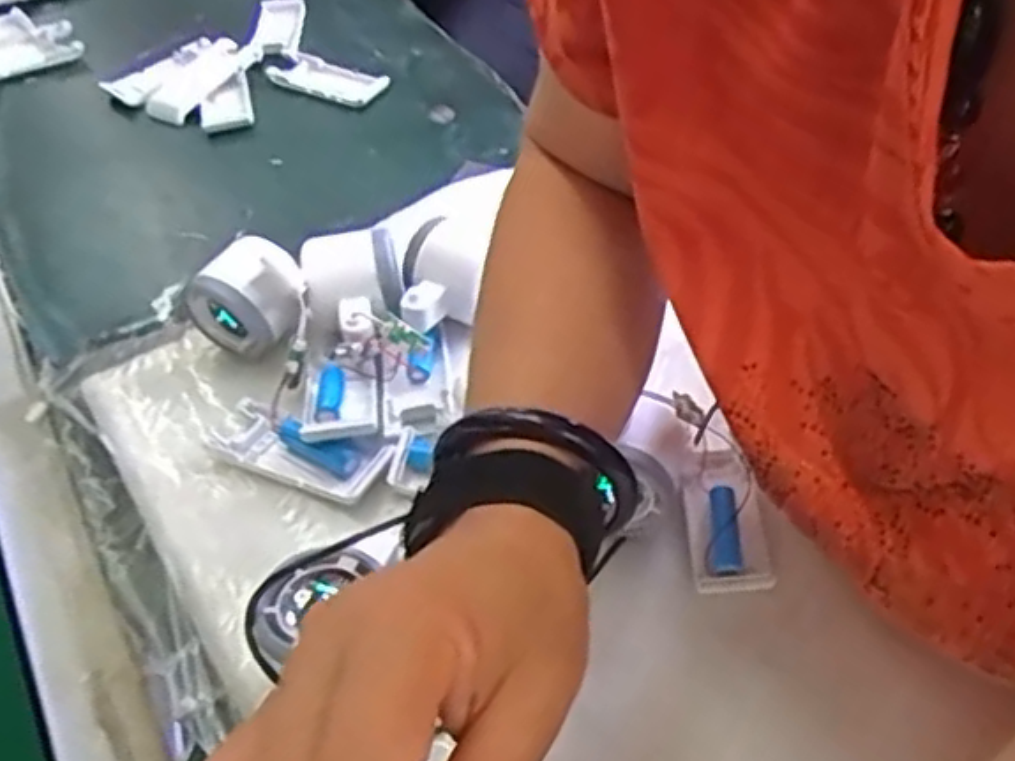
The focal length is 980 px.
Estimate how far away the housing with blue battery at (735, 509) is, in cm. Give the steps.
Edge pixels: (711, 443), (736, 591)
Actual span ≈ 7.8 cm
Span in pixels = sqrt((736 - 711)^2 + (591 - 443)^2) = 150 px
Depth = focal length * actual span / span in pixels = 980 * 7.8 / 150 = 51.0 cm
